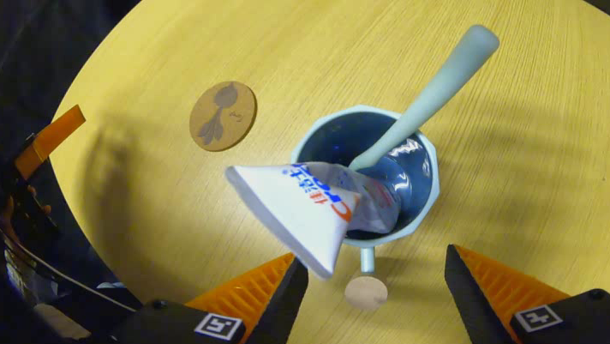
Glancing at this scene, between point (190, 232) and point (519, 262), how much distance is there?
1.067ft

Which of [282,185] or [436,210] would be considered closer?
[282,185]

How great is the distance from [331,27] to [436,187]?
25.5cm

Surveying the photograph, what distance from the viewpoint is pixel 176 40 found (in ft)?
1.146

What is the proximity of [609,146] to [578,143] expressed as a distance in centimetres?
5.2

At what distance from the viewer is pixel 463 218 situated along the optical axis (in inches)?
8.00

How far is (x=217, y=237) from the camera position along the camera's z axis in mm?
267

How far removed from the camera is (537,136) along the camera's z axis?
0.624 ft

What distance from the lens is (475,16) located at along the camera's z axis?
228 millimetres

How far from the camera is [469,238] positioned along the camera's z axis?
19.9cm

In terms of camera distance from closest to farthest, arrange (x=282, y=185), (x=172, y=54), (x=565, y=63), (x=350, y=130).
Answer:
(x=282, y=185)
(x=350, y=130)
(x=565, y=63)
(x=172, y=54)

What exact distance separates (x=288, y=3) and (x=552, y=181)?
395mm

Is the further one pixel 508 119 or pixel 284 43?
pixel 284 43

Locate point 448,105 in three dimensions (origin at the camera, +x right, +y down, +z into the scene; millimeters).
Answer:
(132, -69, 224)

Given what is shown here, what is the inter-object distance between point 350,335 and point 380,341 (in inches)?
1.10

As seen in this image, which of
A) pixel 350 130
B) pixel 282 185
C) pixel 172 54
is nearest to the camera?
pixel 282 185

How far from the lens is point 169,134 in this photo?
1.021ft

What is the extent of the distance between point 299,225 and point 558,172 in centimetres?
25.3

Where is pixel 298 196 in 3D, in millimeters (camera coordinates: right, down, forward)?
(-2, 9, 89)

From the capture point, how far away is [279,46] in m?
0.290

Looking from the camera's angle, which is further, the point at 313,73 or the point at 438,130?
the point at 313,73

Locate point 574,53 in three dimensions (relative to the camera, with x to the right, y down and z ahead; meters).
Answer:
(0.316, -0.156, 0.179)

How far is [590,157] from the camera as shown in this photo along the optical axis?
0.537ft
